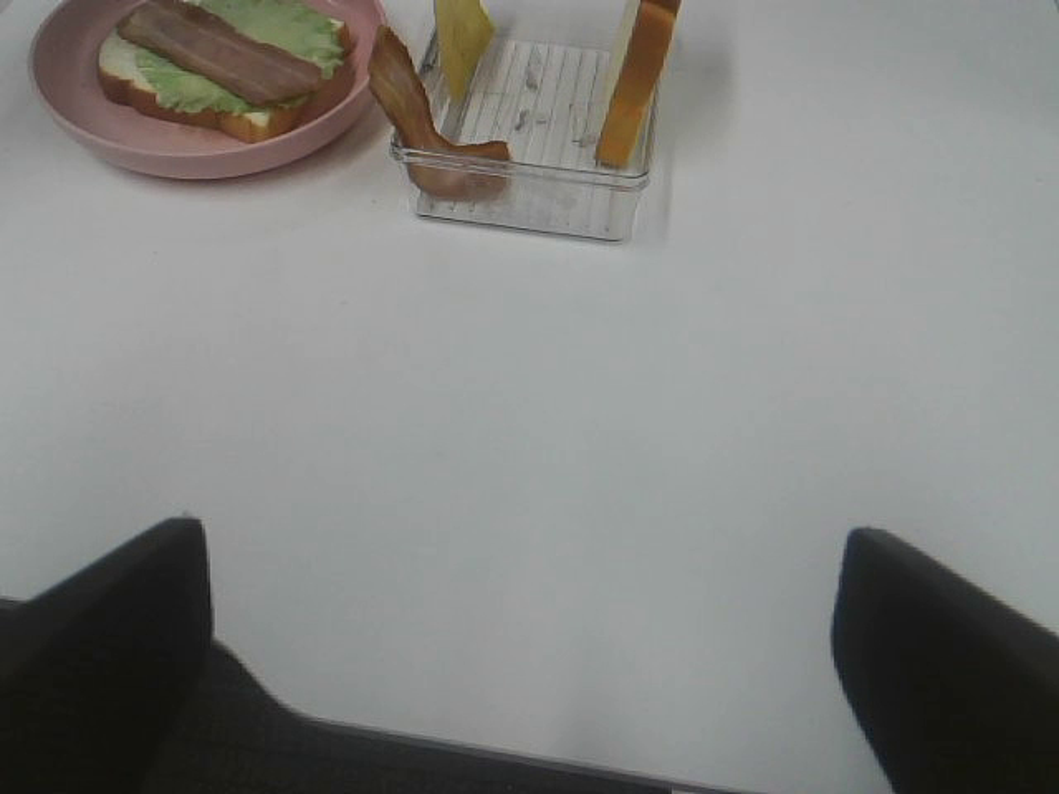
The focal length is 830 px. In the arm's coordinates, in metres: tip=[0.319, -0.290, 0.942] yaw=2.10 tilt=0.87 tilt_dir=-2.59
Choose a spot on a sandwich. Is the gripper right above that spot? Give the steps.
Sandwich: at (249, 70)
Going straight down, the gripper lands at: (532, 730)
Error right in the picture ≈ -0.157 m
Error up in the picture ≈ 0.348 m
Picture right, in the arm's axes = (cos(yaw), sin(yaw)) = (cos(2.10), sin(2.10)) = (-0.505, 0.863)
Picture up, in the arm's axes = (-sin(yaw), cos(yaw)) = (-0.863, -0.505)
Move = error right · picture right + error up · picture up = -0.157 · (-0.505, 0.863) + 0.348 · (-0.863, -0.505) = (-0.221, -0.311) m
New position = tip + move = (0.319, -0.290) + (-0.221, -0.311) = (0.098, -0.601) m
Length of the move = √((-0.221)² + (-0.311)²) = 0.382 m
Lined up (within 0.02 m)? 0.382 ≥ 0.02, so no
